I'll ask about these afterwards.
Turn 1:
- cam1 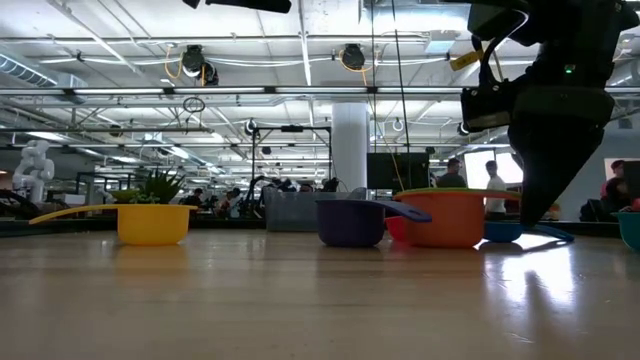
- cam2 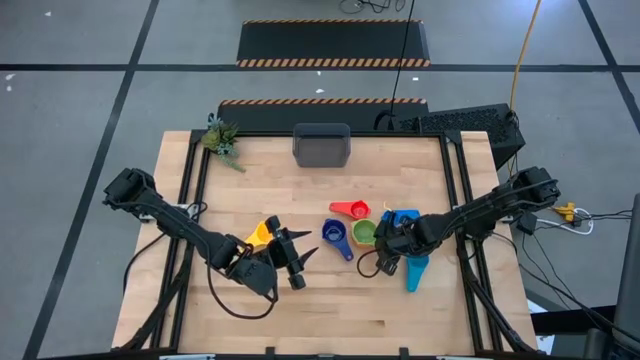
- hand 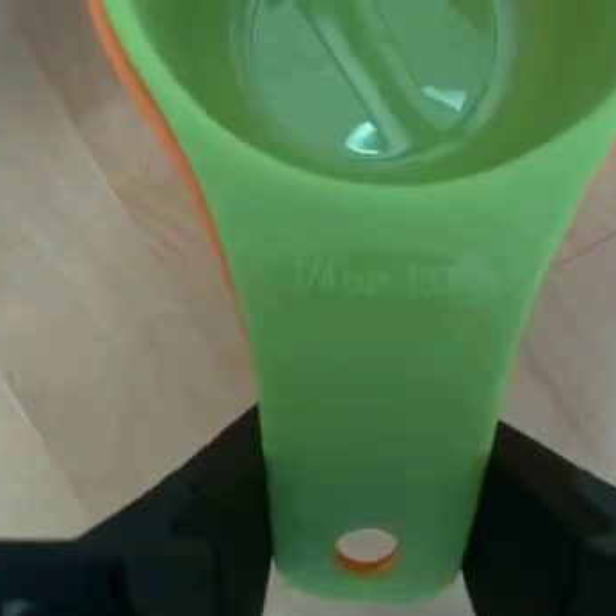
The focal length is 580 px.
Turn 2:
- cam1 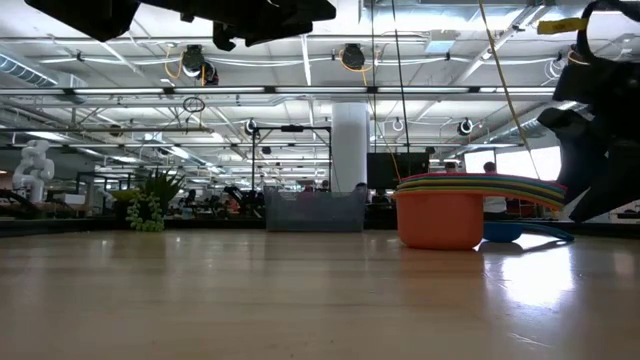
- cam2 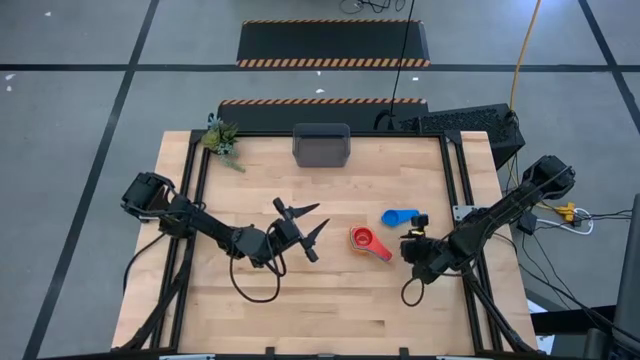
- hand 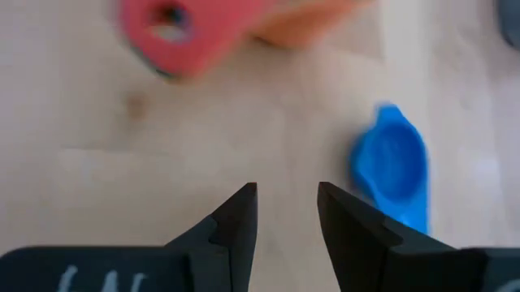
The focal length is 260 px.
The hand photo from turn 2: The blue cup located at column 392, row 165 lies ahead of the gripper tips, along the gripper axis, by 53 mm.
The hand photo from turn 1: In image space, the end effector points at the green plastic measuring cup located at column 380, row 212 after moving up.
